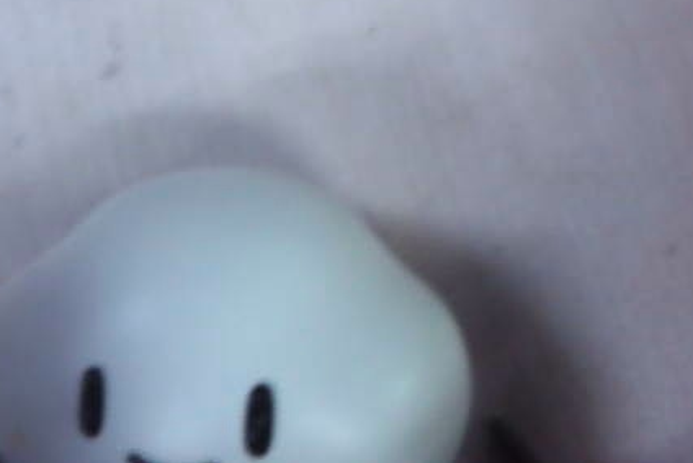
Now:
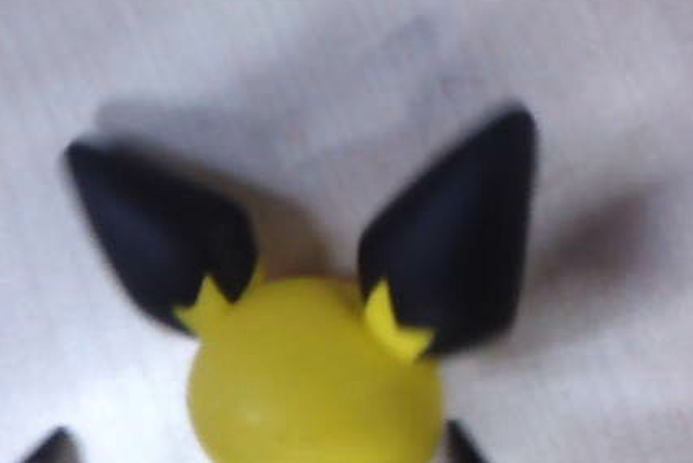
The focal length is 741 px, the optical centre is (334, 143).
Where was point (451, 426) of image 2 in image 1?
on the gripper
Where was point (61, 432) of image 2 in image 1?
on the gripper
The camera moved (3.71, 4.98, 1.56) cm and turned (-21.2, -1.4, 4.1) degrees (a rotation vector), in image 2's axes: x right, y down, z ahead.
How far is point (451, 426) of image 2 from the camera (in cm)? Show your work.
In image 1: it moves with the camera, so can't triangulate
Estimated depth ≈ 9.4 cm
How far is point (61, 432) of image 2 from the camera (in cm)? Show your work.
In image 1: it moves with the camera, so can't triangulate
Estimated depth ≈ 9.0 cm
